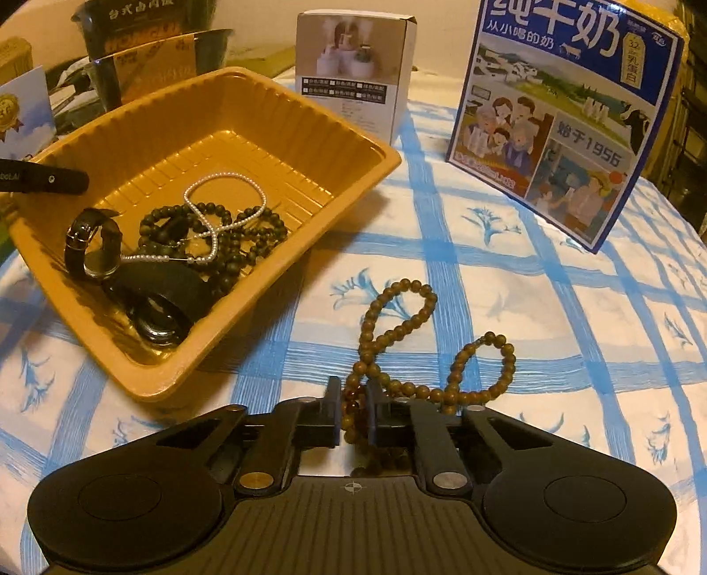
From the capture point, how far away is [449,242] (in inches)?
10.68

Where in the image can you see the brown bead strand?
[401, 325]

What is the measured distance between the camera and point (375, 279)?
9.25 inches

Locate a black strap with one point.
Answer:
[90,247]

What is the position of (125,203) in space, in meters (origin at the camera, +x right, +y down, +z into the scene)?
(-0.196, -0.088, 0.226)

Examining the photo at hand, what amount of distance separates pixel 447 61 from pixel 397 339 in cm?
116.4

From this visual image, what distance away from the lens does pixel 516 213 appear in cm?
31.6

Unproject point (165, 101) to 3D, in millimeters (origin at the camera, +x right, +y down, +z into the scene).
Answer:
(-169, -184, 221)

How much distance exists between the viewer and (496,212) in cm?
31.4

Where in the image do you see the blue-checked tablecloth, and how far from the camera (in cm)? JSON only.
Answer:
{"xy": [552, 309], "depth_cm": 22.9}

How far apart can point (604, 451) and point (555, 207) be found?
0.268 metres

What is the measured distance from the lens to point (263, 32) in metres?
0.841

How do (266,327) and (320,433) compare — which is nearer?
(320,433)

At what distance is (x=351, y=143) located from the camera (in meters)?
0.271

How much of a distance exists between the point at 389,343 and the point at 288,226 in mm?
135

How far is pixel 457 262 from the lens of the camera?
255mm

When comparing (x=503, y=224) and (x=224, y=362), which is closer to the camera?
(x=224, y=362)

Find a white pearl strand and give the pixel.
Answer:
(220, 208)

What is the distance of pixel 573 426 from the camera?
16.3cm

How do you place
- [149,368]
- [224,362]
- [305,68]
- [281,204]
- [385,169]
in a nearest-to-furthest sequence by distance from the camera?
[149,368] → [224,362] → [385,169] → [281,204] → [305,68]

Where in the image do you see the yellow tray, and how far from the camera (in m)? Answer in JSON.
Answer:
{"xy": [309, 132], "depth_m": 0.279}

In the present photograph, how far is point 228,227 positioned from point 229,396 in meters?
0.123
